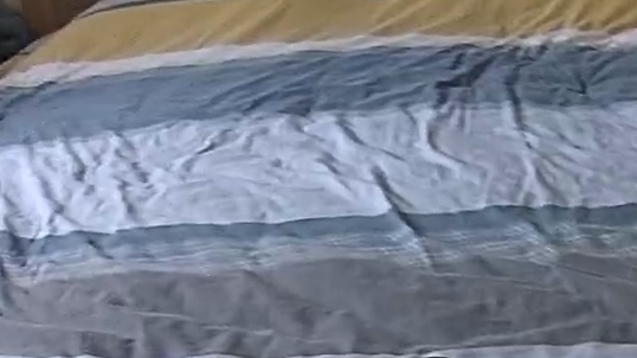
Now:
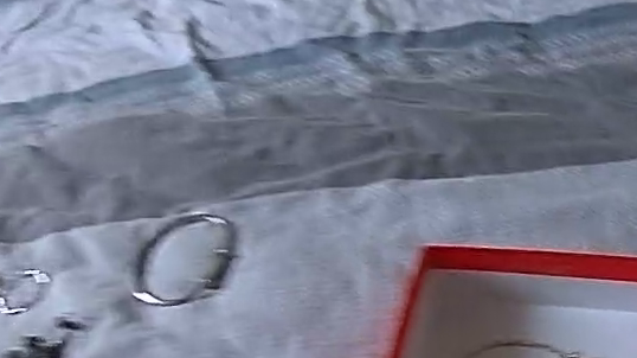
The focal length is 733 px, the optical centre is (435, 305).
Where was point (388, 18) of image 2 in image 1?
[558, 192]
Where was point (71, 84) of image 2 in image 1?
[270, 216]
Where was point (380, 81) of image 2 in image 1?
[565, 252]
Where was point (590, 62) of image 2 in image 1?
out of view
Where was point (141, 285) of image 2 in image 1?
out of view
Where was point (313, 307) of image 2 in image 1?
out of view
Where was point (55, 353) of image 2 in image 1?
out of view
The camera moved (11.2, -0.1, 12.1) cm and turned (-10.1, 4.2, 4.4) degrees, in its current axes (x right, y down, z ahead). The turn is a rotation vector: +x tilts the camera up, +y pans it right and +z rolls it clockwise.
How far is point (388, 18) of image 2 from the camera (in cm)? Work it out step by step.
Same point in image 1: (558, 192)
Lens distortion: too large to triangulate
Estimated depth ~ 67.5 cm
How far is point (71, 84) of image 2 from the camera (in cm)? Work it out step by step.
Same point in image 1: (270, 216)
Lens distortion: too large to triangulate
Estimated depth ~ 65.3 cm
